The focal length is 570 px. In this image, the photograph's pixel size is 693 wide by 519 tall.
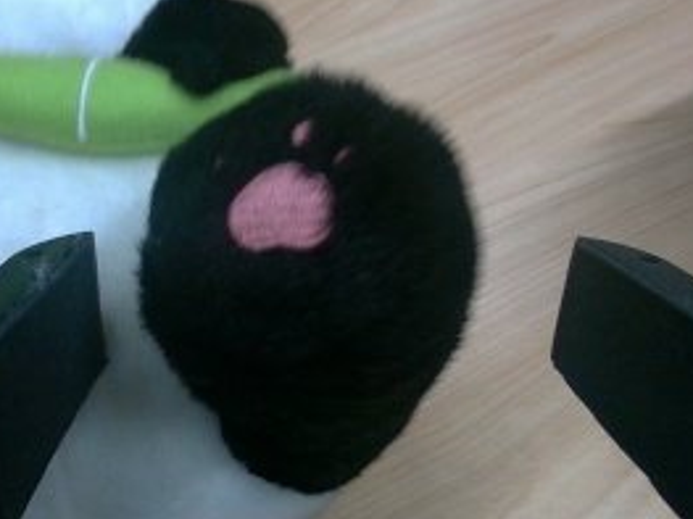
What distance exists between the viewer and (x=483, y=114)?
25.5cm

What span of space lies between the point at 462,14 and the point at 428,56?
0.130ft

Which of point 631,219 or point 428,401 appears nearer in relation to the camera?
point 428,401

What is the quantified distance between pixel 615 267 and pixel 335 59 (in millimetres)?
206

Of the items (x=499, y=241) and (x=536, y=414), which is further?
(x=499, y=241)

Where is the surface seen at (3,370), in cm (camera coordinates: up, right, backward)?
(-1.3, -4.0, -6.3)

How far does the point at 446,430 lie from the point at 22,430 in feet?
0.447

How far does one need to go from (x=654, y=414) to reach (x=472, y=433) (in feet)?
0.336

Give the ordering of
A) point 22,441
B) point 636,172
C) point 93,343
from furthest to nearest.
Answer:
1. point 636,172
2. point 93,343
3. point 22,441

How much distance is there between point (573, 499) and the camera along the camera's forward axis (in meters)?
0.173

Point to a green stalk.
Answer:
[22, 90]

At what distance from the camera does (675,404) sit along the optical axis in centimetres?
7.9

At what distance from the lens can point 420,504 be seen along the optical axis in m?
0.168

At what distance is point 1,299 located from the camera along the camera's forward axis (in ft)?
0.228

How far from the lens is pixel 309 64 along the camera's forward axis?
265mm

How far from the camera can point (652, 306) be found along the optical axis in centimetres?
8.3

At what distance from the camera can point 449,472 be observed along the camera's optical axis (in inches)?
6.83

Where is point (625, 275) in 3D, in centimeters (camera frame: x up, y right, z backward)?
(-0.2, 4.0, -8.8)
